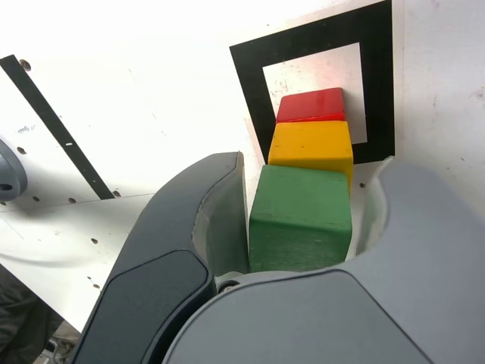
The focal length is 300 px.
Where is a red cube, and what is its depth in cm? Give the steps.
Location: (322, 105)
Endpoints: (280, 106), (343, 104)
Span in the image = √((343 - 280)² + (106 - 104)²) = 63 px
Physical span ≈ 4.0 cm
Distance = focal length · physical span / span in the image = 300 · 4.0 / 63 = 19.0 cm
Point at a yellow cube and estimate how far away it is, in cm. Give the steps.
Location: (308, 144)
Endpoints: (272, 141), (353, 157)
Span in the image = √((353 - 272)² + (157 - 141)²) = 83 px
Physical span ≈ 4.3 cm
Distance = focal length · physical span / span in the image = 300 · 4.3 / 83 = 15.5 cm
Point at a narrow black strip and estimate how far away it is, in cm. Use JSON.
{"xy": [92, 174], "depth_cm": 29.7}
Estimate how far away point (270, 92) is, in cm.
20.8
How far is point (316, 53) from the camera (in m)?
0.186
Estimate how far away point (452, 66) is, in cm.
17.5
